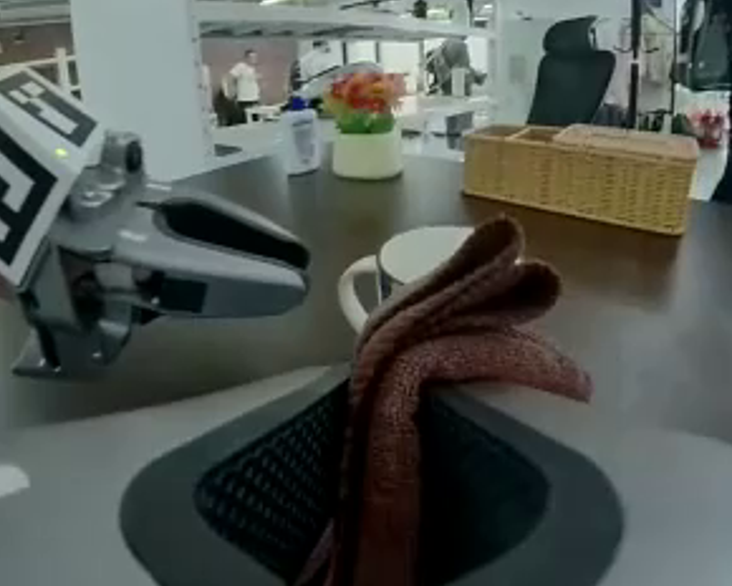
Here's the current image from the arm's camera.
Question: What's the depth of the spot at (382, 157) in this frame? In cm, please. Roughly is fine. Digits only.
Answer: 59

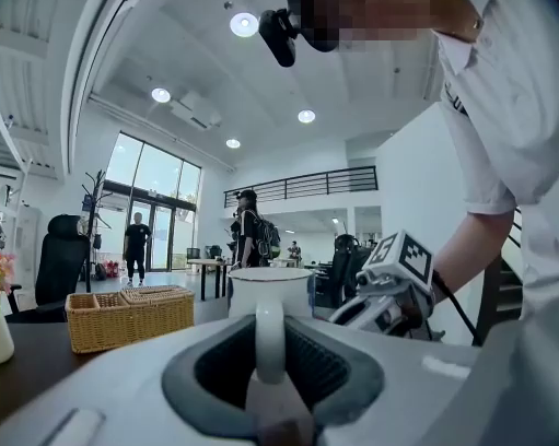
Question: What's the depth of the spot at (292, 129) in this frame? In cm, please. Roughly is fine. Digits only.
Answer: 531

